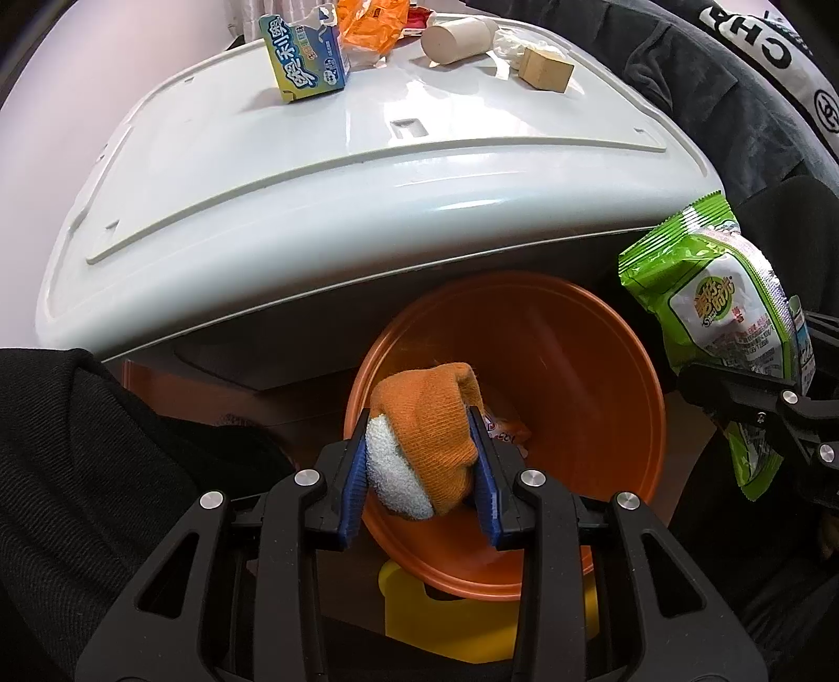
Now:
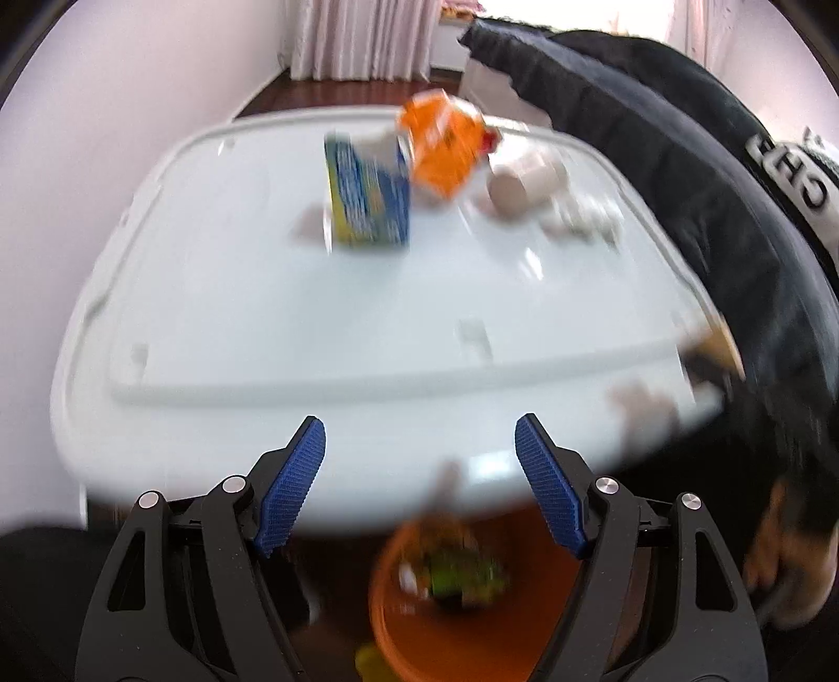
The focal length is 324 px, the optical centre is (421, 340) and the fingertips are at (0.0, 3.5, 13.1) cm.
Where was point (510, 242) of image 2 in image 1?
[445, 76]
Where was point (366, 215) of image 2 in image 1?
[302, 67]
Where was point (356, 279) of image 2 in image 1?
[298, 115]
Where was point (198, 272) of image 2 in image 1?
[163, 157]
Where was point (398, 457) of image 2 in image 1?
[327, 213]
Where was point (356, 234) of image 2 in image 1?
[297, 86]
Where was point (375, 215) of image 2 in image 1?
[309, 64]
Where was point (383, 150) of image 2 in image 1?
[310, 19]
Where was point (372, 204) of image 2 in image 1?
[305, 56]
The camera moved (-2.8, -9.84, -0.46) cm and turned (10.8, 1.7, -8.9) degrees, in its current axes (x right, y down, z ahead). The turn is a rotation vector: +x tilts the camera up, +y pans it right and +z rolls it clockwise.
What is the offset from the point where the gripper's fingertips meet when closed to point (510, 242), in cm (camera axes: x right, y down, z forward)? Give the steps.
Match in image 1: (445, 76)
Lens distortion: too large to triangulate
Depth: about 25.5 cm
Right of the camera: about 7.4 cm
Down from the camera: about -8.3 cm
Offset = (right, down, depth) - fingertips = (7.4, -8.3, 25.5) - (0.0, 3.5, 13.1) = (7.4, -11.8, 12.4) cm
Between the fingers? no
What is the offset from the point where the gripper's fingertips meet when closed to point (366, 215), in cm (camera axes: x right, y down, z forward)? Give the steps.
Match in image 1: (302, 67)
Lens distortion: too large to triangulate
Depth: about 20.4 cm
Right of the camera: about -3.7 cm
Down from the camera: about -8.4 cm
Offset = (right, down, depth) - fingertips = (-3.7, -8.4, 20.4) - (0.0, 3.5, 13.1) = (-3.7, -11.9, 7.3) cm
Between the fingers? no
